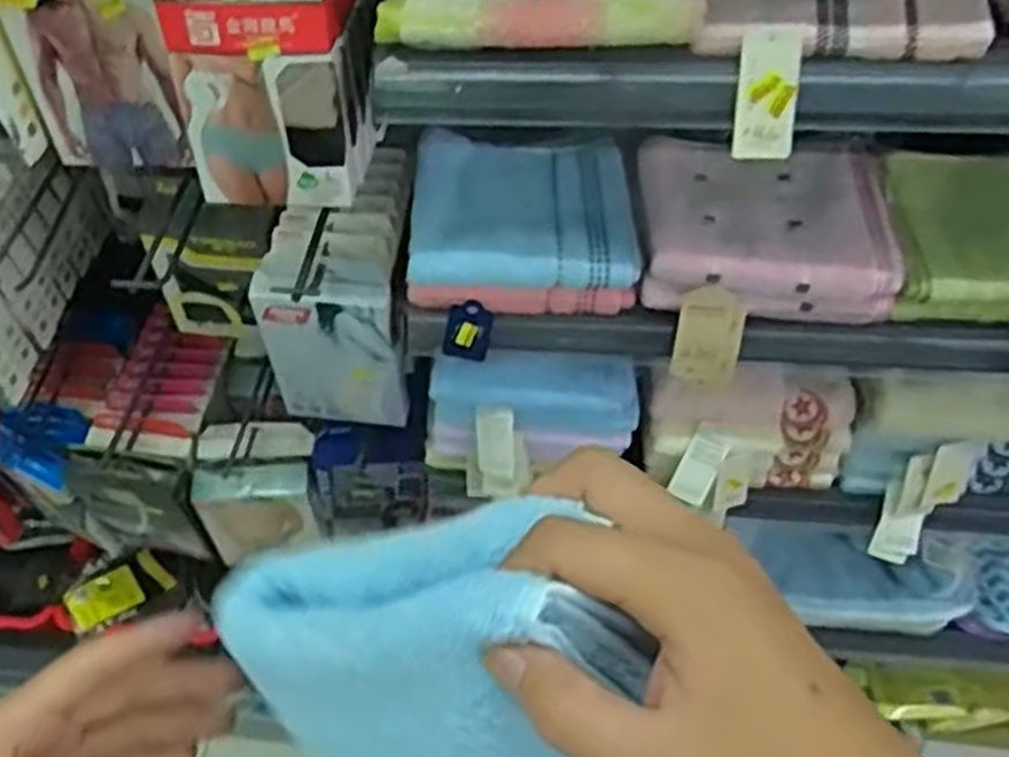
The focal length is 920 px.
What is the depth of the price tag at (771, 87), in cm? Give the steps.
Edge pixels: (773, 28), (760, 160)
Real size ~ 8.3 cm
Size in the image = sqrt((773 - 760)**2 + (160 - 28)**2) = 133 px
Depth = focal length * real size / size in the image = 920 * 8.3 / 133 = 57.4 cm
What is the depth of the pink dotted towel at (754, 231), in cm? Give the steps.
Edge pixels: (644, 225), (898, 242)
Real size ~ 21.2 cm
Size in the image = sqrt((898 - 644)**2 + (242 - 225)**2) = 255 px
Depth = focal length * real size / size in the image = 920 * 21.2 / 255 = 76.5 cm
